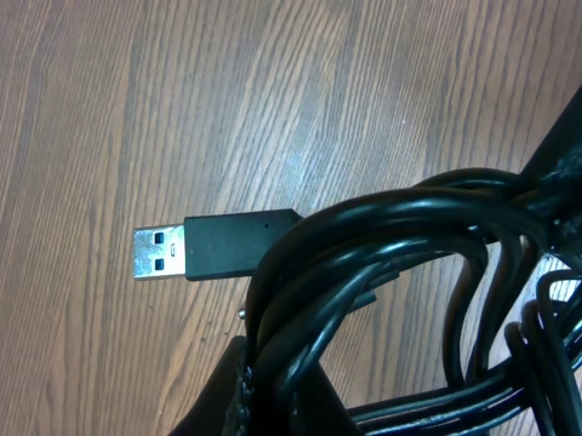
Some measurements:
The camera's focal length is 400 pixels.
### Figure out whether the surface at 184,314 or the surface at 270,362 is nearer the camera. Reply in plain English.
The surface at 270,362.

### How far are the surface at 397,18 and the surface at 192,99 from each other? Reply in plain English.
Approximately 192 mm.

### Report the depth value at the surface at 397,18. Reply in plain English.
That's 335 mm.

